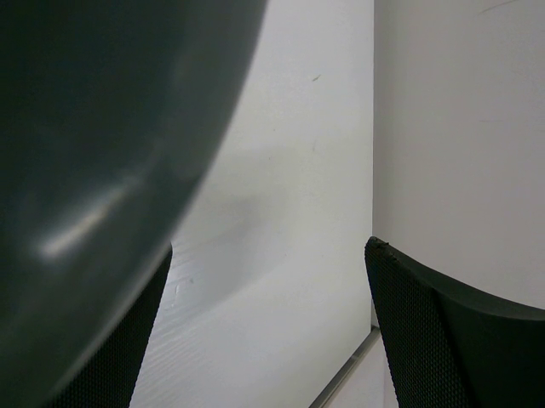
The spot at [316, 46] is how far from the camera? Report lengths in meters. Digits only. 0.274
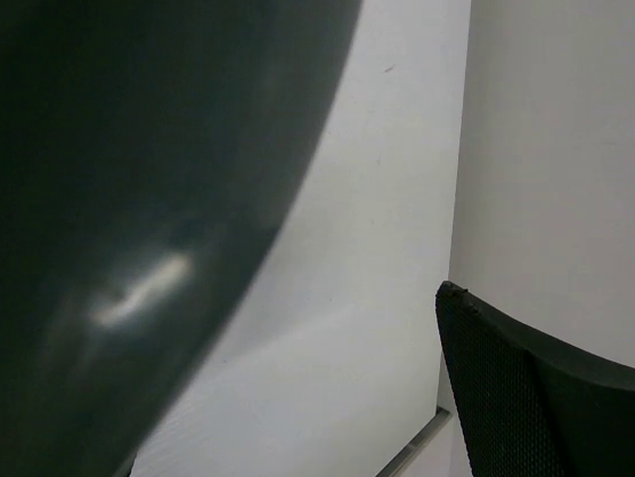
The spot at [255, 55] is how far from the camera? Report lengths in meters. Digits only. 0.204
